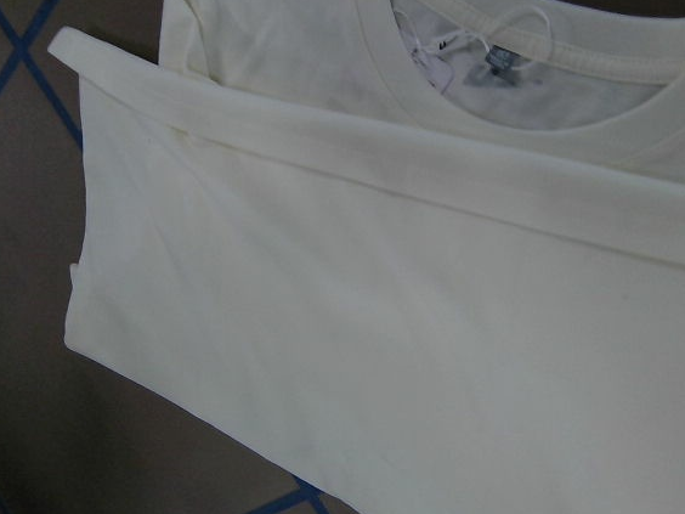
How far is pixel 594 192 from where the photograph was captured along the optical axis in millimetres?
283

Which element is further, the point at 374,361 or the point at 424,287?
the point at 374,361

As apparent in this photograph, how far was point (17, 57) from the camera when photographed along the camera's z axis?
1.429 feet

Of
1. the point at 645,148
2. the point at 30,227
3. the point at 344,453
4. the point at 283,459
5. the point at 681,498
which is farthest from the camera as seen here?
the point at 30,227

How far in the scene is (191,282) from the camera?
412 mm

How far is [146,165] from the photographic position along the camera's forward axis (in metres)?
0.398

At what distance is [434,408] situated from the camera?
35.1cm

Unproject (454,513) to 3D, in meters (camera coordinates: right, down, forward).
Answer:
(0.072, 0.164, 0.361)

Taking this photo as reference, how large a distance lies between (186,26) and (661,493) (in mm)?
389

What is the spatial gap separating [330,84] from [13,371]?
42.6 cm

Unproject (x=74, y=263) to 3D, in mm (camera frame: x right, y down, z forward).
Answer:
(-219, 5, 466)

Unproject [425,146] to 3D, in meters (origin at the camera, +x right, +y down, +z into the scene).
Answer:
(0.047, -0.062, 0.313)

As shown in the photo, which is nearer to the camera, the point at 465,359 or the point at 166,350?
the point at 465,359

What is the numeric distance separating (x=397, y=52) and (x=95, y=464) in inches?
17.68

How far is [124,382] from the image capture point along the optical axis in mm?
476

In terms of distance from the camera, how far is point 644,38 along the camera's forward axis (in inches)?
10.12

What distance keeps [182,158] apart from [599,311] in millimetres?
280

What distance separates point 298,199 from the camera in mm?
359

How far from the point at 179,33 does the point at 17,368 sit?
367mm

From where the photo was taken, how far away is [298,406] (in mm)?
398

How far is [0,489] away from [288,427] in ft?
1.308

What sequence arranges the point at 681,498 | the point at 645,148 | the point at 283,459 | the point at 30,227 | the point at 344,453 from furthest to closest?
the point at 30,227
the point at 283,459
the point at 344,453
the point at 681,498
the point at 645,148

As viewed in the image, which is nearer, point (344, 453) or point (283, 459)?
point (344, 453)
